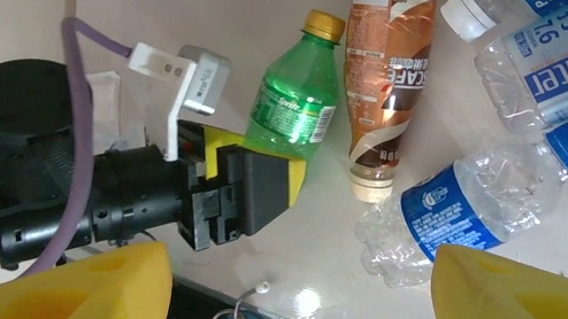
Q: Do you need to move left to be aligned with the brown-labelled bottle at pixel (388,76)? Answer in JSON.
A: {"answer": false}
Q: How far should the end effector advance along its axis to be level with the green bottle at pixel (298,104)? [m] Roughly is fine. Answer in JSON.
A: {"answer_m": 0.23}
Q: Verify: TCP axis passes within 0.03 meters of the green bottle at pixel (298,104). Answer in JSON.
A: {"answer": false}
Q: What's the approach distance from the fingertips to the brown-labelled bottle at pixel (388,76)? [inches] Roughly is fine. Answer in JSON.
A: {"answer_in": 8}
